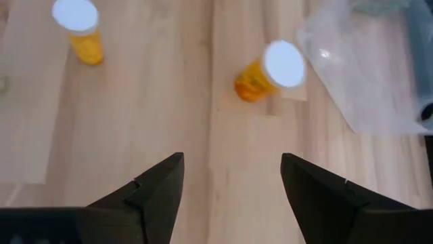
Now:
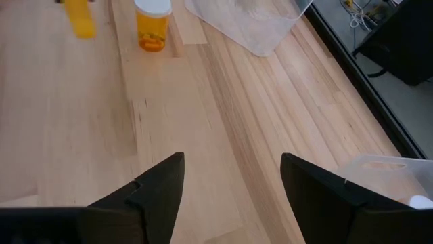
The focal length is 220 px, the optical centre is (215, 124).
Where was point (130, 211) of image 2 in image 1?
on the gripper
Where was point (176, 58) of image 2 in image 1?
[270, 116]
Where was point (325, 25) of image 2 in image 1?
out of view
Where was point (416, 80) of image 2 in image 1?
out of view
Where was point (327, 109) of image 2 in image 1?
hidden
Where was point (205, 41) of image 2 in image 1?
[305, 98]
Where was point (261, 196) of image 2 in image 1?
out of view
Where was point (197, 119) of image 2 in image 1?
[274, 209]
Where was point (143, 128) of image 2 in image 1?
[219, 212]
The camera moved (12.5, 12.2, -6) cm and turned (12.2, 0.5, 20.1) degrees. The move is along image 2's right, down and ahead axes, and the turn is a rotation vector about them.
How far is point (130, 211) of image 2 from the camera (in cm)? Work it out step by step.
Match in image 1: it moves with the camera, so can't triangulate
Depth ≈ 5.4 cm
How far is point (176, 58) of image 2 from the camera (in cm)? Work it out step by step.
Match in image 1: (270, 116)
Lens distortion: small
Without the rotation = (270, 116) rotated by (-12.2, -0.5, -20.1) degrees = (270, 144)
Shift in x = 270 − 176 = 94 px
Pixels from centre = 270 − 215 = 55 px
Depth = (focal length × move right − pixels from centre × move ahead) / shift = (220 × 12.5 − 55 × (-6)) / 94 = (2750 − (-330)) / 94 = 3080 / 94 = 32.8 cm
